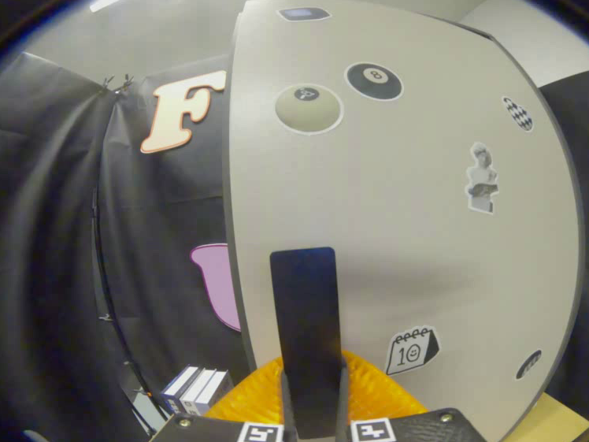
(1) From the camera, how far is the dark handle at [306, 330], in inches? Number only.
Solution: 5.1
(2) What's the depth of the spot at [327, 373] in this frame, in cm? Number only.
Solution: 12.4
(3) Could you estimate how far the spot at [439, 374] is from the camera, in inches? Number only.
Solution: 6.0
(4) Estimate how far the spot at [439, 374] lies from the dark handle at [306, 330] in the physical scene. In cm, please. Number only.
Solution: 13.8
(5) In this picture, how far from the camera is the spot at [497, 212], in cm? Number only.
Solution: 17.1
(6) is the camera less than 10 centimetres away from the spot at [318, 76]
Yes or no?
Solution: No
